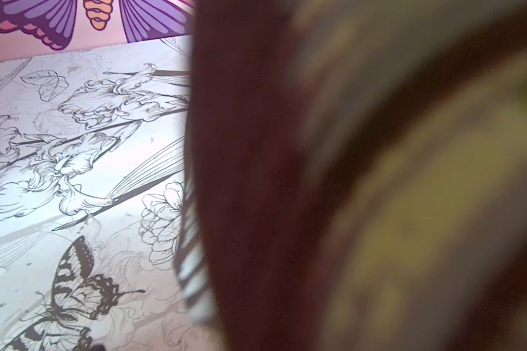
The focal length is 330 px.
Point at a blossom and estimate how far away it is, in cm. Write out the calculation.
Location: (159, 229)
Opposite edges: (156, 264), (164, 190)
Span in pixels = sqrt((164 - 156)^2 + (264 - 190)^2) = 74 px
True span: about 5.3 cm
Distance = focal length * true span / span in pixels = 330 * 5.3 / 74 = 23.6 cm
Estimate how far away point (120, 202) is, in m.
0.240
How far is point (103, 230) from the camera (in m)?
0.226
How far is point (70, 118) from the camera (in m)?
0.304
